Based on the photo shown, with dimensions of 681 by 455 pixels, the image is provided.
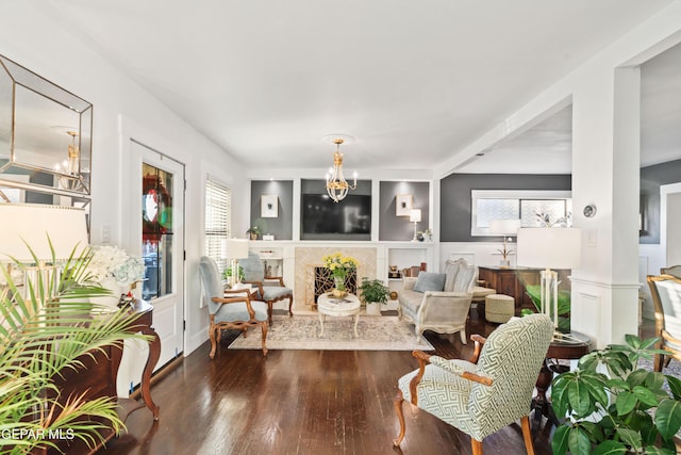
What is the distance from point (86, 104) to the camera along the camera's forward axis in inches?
90.6

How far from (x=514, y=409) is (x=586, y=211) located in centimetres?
144

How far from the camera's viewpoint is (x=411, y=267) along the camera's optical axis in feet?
20.5

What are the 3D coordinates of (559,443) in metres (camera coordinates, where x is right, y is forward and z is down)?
(1.07, 1.63, 1.06)

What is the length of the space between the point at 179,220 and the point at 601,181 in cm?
384

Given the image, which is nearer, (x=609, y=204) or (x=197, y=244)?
(x=609, y=204)

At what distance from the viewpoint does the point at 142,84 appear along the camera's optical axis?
9.37ft

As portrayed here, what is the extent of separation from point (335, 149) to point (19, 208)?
3822mm

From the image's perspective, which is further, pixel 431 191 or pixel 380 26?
pixel 431 191

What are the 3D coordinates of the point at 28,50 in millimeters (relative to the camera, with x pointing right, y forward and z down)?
(-1746, 1855, -988)

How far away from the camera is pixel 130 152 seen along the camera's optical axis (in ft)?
9.17

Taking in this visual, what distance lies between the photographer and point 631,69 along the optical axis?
2145 mm

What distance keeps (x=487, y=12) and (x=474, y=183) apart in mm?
5019

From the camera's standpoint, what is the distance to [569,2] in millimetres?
1788

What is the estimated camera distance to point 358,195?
6352mm

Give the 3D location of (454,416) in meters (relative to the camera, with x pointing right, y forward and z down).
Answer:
(0.66, 1.91, 1.08)

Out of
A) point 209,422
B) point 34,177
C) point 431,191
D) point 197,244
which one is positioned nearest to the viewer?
point 34,177

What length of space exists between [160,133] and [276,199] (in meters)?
3.16

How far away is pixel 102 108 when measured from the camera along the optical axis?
2482 mm

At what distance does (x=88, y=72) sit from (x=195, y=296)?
2.55 meters

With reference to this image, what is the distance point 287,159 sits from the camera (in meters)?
5.45

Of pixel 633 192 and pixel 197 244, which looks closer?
pixel 633 192

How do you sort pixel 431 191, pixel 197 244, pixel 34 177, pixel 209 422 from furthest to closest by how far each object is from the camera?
pixel 431 191 → pixel 197 244 → pixel 209 422 → pixel 34 177
